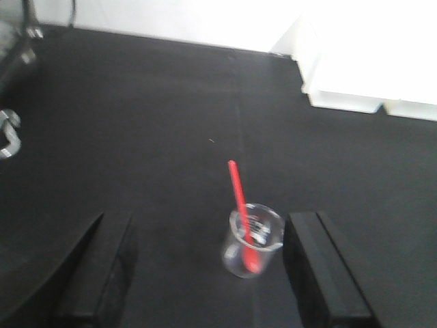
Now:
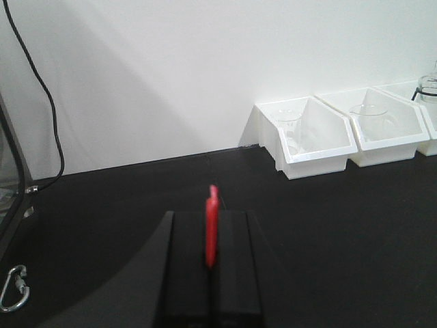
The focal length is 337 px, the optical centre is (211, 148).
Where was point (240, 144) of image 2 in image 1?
[271, 50]
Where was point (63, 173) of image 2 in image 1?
[75, 26]
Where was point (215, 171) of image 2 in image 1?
[237, 73]
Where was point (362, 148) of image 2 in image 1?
[403, 98]
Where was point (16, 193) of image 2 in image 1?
[18, 33]
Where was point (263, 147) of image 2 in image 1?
[295, 62]
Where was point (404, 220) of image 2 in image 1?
[415, 184]
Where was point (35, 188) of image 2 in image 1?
[40, 35]
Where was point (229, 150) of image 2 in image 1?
[257, 53]
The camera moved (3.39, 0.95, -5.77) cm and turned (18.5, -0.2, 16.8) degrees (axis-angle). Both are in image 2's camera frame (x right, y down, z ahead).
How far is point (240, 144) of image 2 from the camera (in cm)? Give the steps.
Same point in image 1: (271, 50)
Lens distortion: small
Corrected for the turn = (271, 50) rotated by (-18.5, 0.2, -16.8) degrees = (255, 147)
Disparity in x = 255 − 240 = 15 px
Pixels from centre = 255 − 211 = 44 px
Depth = (focal length × move right − pixels from centre × move ahead) / disparity = (337 × 3.39 − 44 × (-5.77)) / 15 = (1142.43 − (-253.88)) / 15 = 1396.31 / 15 = 93.1 cm
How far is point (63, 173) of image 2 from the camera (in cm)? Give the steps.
Same point in image 1: (75, 26)
Lens distortion: small
Corrected for the turn = (75, 26) rotated by (-18.5, 0.2, -16.8) degrees = (69, 180)
Disparity in y = 180 − 173 = 7 px, too small to triangulate
Estimated depth ≈ 86.0 cm
